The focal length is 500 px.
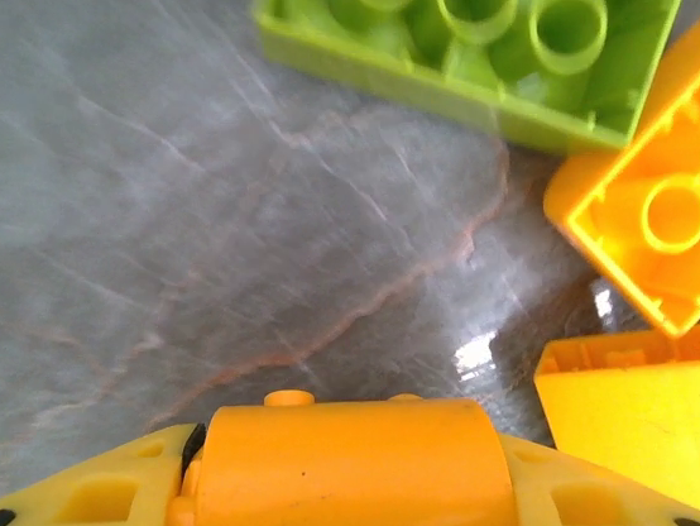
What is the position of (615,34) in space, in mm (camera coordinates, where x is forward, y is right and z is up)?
(89, 46, 40)

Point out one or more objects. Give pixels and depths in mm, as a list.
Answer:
- upturned lime green lego (479,42): 82 mm
- orange lego (340,472): 60 mm

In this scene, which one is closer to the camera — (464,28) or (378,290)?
(464,28)

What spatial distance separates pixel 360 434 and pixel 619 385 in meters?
0.056

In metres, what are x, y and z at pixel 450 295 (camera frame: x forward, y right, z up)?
(0.107, 0.021, -0.007)

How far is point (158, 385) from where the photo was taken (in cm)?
10.2

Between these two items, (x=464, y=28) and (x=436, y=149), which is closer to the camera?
(x=464, y=28)

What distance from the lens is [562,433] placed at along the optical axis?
0.326 ft

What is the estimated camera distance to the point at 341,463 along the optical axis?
0.061 metres

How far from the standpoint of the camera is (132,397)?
0.102m

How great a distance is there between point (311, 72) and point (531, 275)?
62 millimetres

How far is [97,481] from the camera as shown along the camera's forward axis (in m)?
0.067

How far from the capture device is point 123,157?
9.6 cm

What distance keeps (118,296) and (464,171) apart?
0.075 m

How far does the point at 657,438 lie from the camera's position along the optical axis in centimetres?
9.4

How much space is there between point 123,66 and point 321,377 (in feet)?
0.241

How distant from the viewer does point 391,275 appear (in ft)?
0.345
